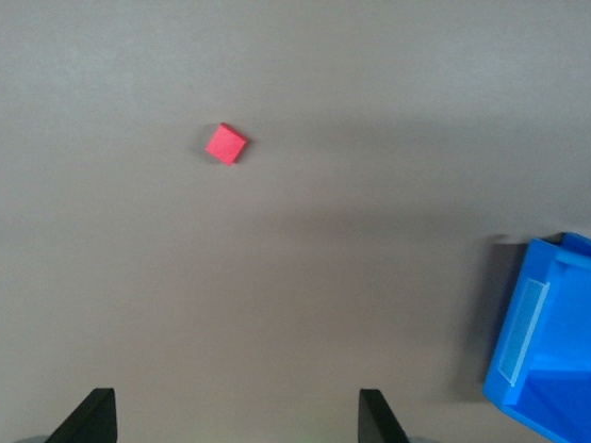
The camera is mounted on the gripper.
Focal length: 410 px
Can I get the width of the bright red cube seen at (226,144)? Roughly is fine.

About 4 cm

